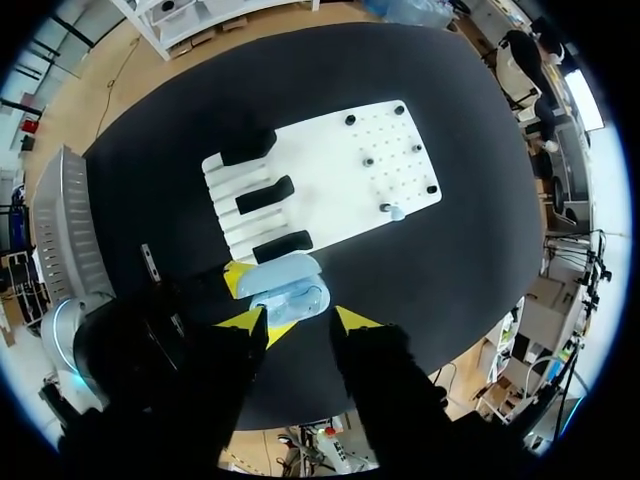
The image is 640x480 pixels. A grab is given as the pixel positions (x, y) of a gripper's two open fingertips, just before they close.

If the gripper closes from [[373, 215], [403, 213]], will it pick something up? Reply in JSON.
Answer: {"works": true}

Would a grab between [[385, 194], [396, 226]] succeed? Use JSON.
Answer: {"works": true}

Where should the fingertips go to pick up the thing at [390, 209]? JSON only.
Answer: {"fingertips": [[382, 197], [394, 225]]}

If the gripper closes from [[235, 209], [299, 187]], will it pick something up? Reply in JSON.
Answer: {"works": true}

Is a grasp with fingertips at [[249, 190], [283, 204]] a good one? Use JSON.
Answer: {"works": false, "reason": "finger_hits_object"}

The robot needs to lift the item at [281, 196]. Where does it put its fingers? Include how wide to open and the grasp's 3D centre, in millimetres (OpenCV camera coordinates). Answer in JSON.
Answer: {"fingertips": [[260, 180], [273, 214]], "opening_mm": 43, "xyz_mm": [-46, -41, 237]}

